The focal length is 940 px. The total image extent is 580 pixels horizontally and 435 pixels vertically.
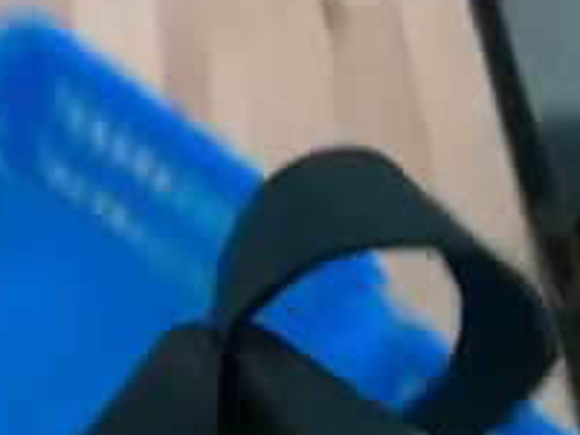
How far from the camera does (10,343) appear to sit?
0.243 m

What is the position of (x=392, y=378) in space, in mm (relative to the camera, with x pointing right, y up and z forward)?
(22, -36, 217)

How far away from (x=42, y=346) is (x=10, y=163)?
0.051m

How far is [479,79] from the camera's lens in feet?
1.773

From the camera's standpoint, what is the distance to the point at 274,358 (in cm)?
9.6

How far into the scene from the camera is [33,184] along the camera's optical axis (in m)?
0.260

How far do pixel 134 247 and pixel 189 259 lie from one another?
19 mm

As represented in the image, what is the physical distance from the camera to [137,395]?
84 millimetres

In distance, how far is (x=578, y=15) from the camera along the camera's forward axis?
179.6 cm

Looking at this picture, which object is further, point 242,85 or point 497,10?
point 497,10

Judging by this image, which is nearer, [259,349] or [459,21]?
[259,349]

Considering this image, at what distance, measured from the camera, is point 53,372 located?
0.797 feet

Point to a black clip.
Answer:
[375,253]

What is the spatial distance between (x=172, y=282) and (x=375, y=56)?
0.294m

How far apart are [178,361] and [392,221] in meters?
0.032

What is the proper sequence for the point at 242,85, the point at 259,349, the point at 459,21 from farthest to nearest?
the point at 459,21 → the point at 242,85 → the point at 259,349

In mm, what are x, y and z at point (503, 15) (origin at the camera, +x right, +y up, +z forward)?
(121, 118, 572)

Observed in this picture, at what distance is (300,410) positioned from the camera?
8.3 centimetres
